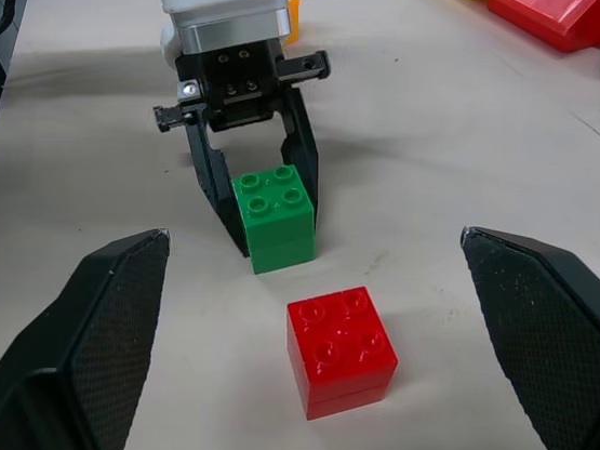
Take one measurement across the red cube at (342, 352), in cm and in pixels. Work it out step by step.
True size ≈ 4.5 cm
Opposite edges: (326, 295), (357, 406)
Apparent size = √((357 - 326)² + (406 - 295)²) = 115 px
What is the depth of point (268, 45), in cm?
21.0
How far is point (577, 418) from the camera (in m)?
0.065
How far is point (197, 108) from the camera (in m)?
0.216
